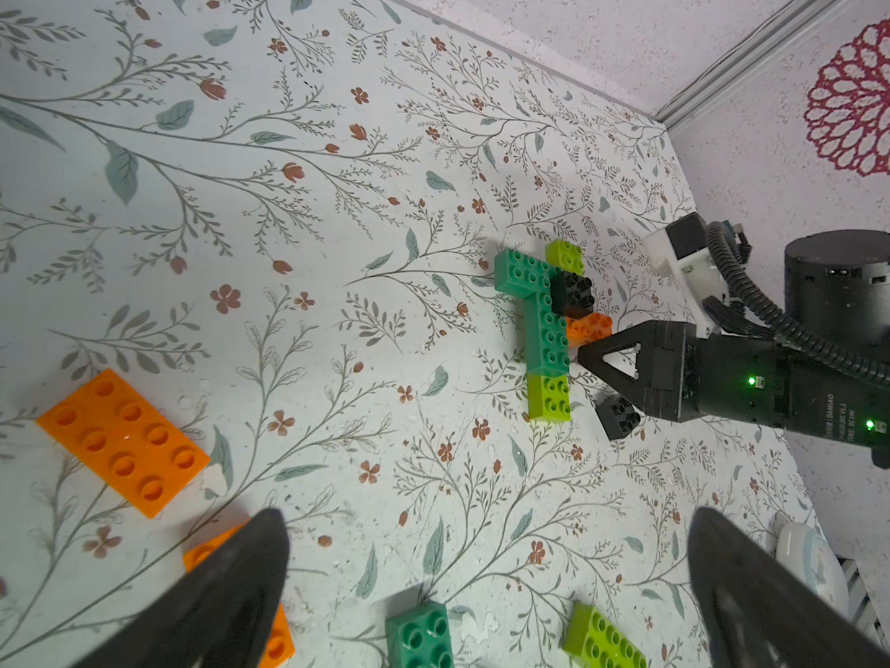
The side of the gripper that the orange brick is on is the left.
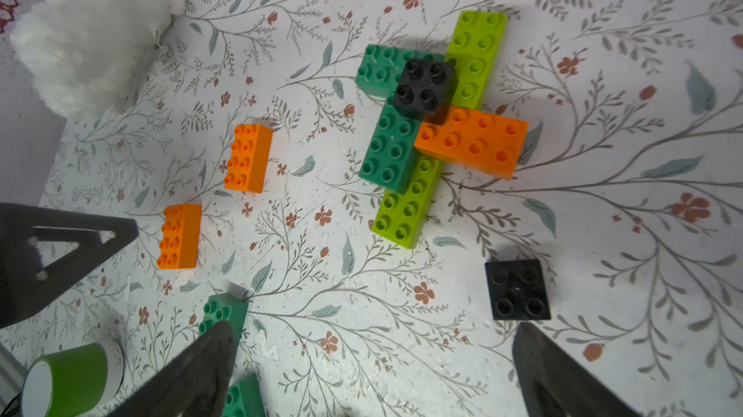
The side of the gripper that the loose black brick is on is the right.
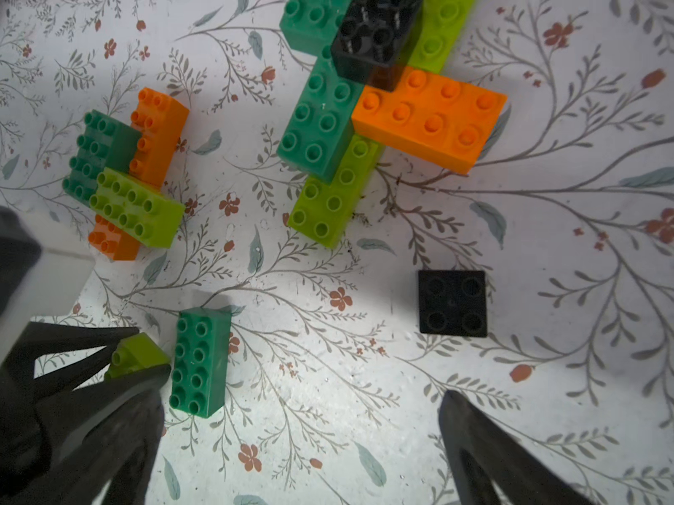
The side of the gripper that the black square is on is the right.
